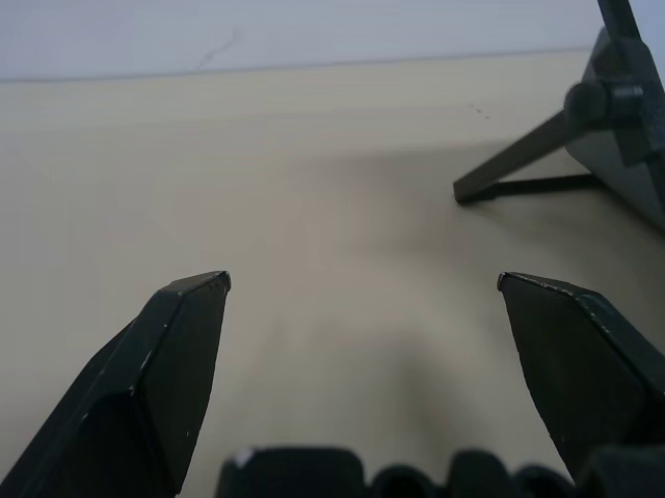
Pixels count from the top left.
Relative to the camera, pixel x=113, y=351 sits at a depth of 0.063 meters.
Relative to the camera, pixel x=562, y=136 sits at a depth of 0.124 meters.
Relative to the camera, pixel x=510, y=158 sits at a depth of 0.159 meters.
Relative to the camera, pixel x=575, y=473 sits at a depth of 0.073 meters.
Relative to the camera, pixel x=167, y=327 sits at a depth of 0.067 meters.
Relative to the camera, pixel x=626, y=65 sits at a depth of 0.103 meters.
